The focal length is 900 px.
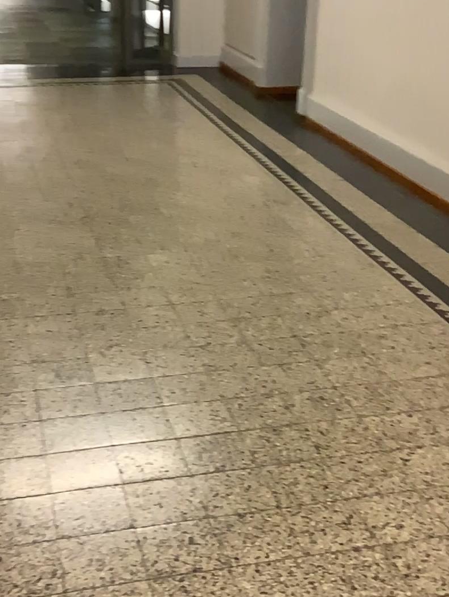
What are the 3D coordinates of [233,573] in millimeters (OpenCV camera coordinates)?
(22, 667, 2194)

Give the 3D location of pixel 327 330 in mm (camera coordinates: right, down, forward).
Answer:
(394, 123, 3487)

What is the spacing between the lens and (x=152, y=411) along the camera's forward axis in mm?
2889

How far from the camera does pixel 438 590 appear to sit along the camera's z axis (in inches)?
85.2

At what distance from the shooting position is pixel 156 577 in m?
2.17

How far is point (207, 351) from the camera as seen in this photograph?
329 cm

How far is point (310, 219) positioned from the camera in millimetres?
4676

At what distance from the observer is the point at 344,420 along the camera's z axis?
2.88 m

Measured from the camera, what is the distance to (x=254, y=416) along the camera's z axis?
9.47 feet

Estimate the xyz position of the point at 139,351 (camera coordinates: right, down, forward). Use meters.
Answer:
(-0.31, 0.19, 3.27)

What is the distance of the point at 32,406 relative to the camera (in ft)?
9.47

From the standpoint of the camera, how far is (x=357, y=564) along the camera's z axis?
2240 millimetres
